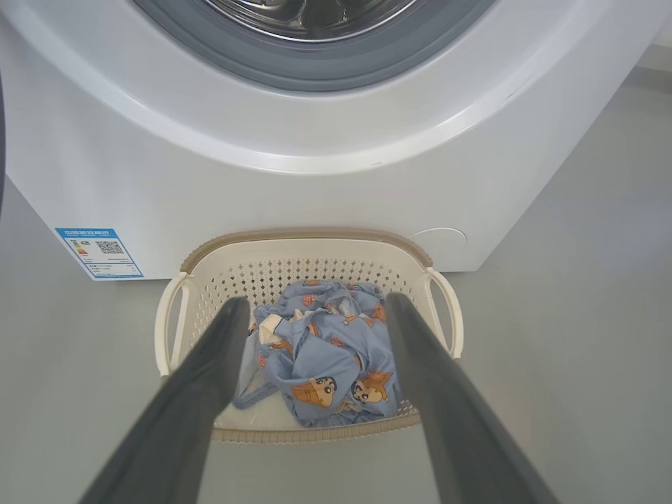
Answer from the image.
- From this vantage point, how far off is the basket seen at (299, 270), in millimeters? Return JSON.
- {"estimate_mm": 457}
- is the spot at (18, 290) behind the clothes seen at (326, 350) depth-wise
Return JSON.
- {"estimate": true}
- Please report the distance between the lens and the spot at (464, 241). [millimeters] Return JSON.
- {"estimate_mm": 485}
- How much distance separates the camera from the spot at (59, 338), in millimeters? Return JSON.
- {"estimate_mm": 430}
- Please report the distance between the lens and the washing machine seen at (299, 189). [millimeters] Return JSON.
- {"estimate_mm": 366}
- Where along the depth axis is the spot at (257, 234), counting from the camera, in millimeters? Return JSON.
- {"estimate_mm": 403}
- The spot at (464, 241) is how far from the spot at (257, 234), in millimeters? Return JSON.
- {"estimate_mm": 280}
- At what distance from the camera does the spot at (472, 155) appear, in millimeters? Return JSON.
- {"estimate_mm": 357}
